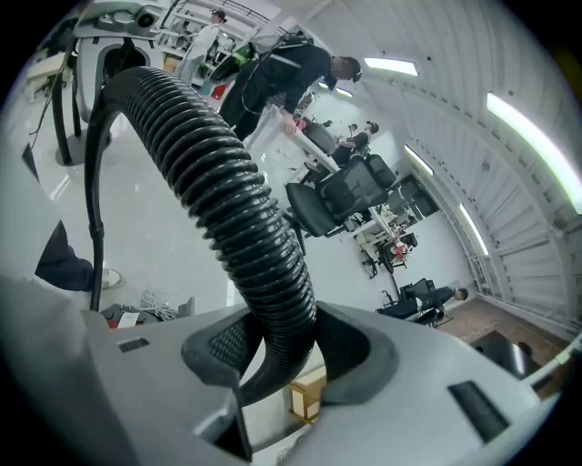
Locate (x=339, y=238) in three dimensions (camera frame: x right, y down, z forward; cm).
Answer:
(89.9, 5.8, 239.3)

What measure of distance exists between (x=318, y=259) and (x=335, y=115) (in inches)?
193.31

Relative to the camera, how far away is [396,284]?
3.838 m

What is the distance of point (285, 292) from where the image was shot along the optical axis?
80 mm

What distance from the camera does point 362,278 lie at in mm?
2299

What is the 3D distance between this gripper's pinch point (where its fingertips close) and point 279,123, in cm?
108.5

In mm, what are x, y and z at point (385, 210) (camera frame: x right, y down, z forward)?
(1865, -490, 2355)

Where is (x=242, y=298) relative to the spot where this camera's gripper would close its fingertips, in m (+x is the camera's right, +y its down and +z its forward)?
(-0.308, 0.368, 0.737)

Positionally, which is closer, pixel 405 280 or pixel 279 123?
pixel 279 123

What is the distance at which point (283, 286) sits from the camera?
0.079 meters

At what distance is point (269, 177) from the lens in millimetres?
1785

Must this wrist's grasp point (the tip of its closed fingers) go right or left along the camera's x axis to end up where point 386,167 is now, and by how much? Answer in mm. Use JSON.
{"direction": "right", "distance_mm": 888}

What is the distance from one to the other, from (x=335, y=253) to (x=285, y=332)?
6.770ft

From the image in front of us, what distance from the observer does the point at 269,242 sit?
7.9 centimetres

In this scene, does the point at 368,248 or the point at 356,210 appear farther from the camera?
the point at 368,248

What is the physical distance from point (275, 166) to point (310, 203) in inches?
51.64

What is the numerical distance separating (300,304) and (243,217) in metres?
0.064

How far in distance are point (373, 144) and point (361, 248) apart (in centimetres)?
304.8

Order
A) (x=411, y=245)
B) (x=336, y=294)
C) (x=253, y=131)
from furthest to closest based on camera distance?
1. (x=411, y=245)
2. (x=336, y=294)
3. (x=253, y=131)

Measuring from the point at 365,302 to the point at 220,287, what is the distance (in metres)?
2.198

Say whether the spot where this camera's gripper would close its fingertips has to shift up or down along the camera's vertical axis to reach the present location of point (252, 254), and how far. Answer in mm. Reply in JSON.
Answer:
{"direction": "up", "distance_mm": 42}

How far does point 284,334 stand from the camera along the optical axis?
8.3cm

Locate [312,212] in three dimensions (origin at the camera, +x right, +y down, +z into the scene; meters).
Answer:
(0.186, -0.191, 1.113)

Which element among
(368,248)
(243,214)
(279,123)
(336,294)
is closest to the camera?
(243,214)

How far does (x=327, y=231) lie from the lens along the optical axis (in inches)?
44.06

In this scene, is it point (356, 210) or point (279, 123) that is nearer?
point (279, 123)

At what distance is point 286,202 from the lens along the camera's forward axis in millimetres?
1777
